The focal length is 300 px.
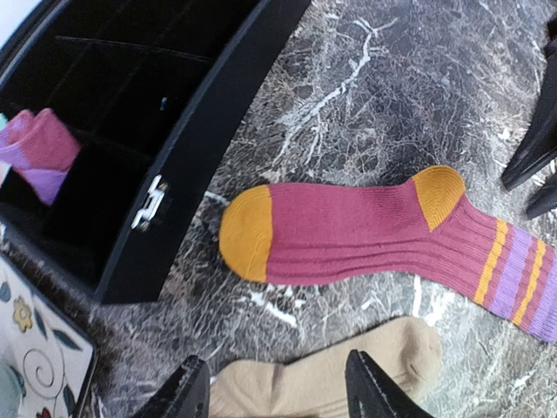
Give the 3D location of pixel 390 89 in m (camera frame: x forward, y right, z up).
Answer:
(0.243, 0.109, 0.110)

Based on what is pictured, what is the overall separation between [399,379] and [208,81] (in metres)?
0.237

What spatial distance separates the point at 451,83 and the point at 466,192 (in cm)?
11.5

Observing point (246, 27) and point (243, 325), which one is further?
point (243, 325)

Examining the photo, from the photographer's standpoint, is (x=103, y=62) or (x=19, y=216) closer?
(x=19, y=216)

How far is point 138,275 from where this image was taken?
0.558 feet

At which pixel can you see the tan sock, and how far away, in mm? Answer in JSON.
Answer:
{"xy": [317, 375], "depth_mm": 185}

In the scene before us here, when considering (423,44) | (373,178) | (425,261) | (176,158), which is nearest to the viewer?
(176,158)

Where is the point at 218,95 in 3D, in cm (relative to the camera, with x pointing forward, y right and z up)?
(18.2, -3.4, 7.4)

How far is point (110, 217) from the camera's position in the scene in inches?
8.64

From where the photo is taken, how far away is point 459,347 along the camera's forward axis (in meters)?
0.184

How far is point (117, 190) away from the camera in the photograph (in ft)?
0.720

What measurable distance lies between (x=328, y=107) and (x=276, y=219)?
0.356ft

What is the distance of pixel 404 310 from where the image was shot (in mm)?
196

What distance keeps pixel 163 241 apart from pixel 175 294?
0.160 ft

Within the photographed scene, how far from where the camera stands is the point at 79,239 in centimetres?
20.7

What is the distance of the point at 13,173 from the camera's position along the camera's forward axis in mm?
191

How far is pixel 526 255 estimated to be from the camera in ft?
0.620
